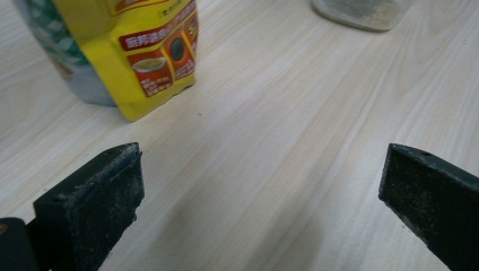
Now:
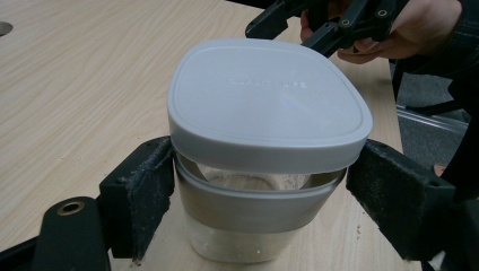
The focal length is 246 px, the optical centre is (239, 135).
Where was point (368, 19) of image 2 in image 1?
out of view
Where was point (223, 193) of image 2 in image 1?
moved
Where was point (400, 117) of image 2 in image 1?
out of view
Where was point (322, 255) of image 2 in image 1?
[424, 46]
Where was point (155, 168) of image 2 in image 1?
on the gripper
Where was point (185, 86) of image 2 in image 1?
out of view
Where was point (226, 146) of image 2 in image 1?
out of view
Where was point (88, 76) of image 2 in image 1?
out of view
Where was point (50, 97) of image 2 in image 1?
out of view
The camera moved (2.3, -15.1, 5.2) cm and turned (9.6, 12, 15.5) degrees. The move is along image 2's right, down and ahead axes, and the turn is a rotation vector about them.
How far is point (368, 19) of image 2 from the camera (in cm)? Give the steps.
In image 1: out of view, so can't triangulate
Depth by eye ≈ 15.9 cm
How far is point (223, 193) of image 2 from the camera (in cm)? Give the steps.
In image 1: it moved, so can't triangulate
Depth by eye ≈ 7.3 cm
